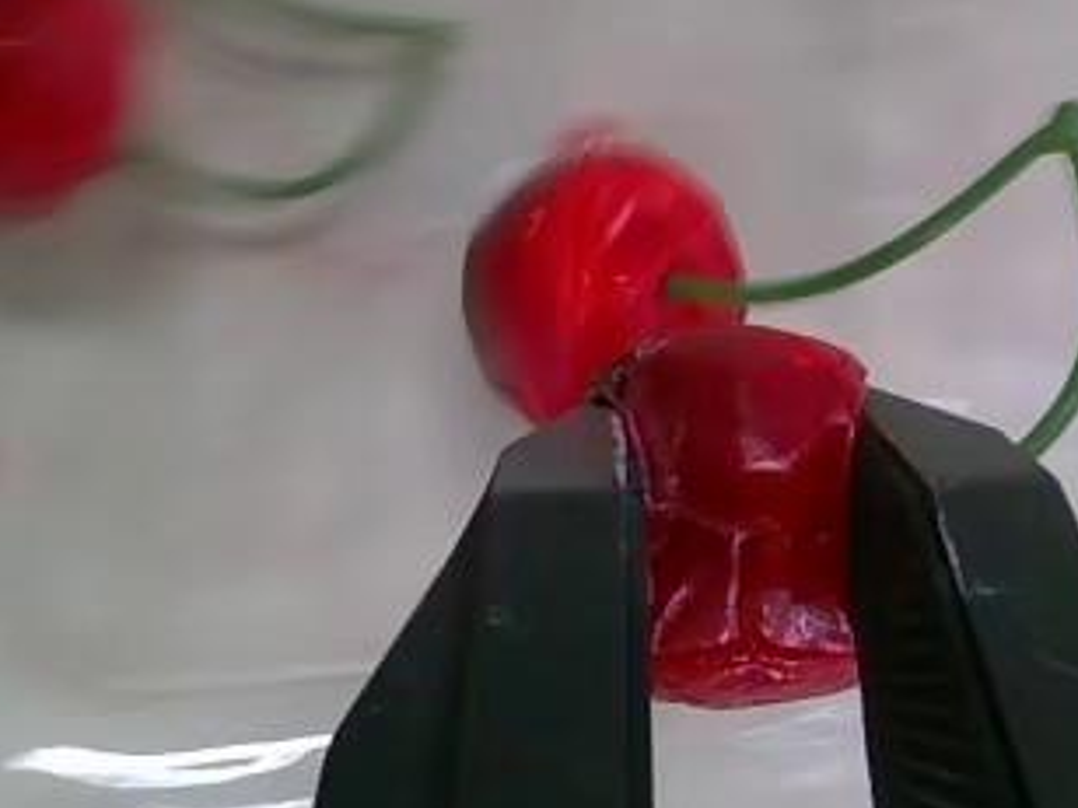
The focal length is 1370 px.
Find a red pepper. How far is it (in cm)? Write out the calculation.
Pixel: (740, 414)
Edge pixels: (733, 330), (733, 704)
Size in the image = 704 - 330 = 374 px
Physical size ~ 2.7 cm
Distance from the camera = focal length * physical size / size in the image = 1370 * 2.7 / 374 = 9.9 cm
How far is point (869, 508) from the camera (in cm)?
9.0
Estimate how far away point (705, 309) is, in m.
0.121
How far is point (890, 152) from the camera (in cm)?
16.5
